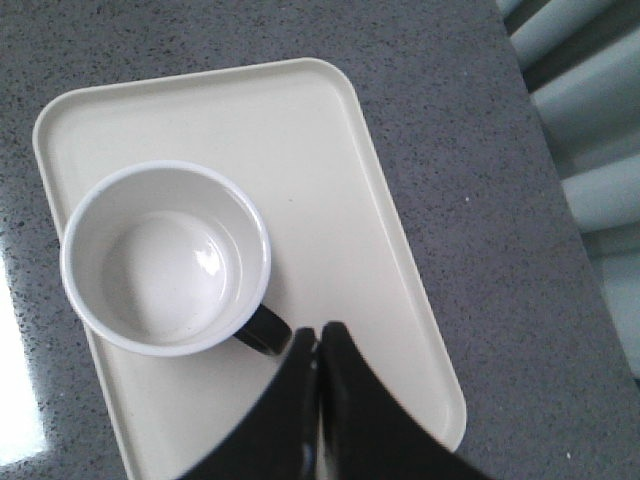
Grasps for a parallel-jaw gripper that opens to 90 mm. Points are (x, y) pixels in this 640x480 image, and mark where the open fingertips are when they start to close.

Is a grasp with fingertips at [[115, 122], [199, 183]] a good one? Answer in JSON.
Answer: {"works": false, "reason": "finger_hits_object"}

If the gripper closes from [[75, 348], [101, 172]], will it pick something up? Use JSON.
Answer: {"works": true}

